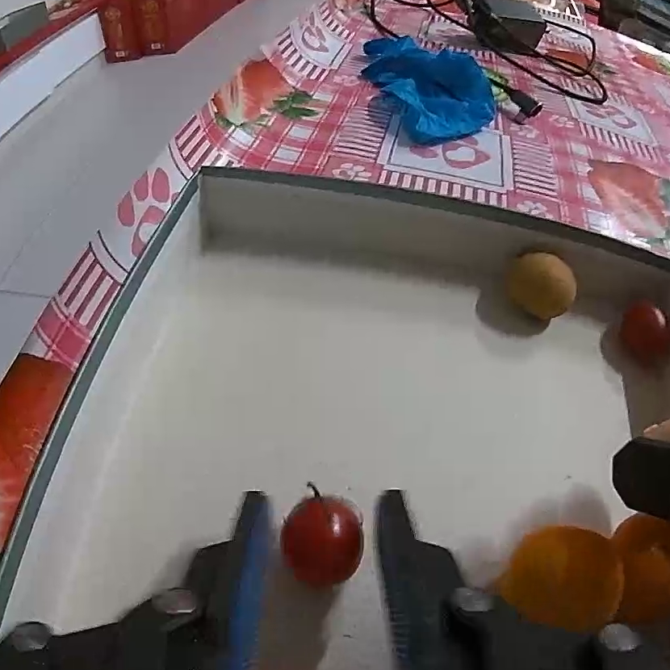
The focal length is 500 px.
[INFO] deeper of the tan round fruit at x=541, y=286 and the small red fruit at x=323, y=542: tan round fruit
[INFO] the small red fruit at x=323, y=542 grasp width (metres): 0.023
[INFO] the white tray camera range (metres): 0.179
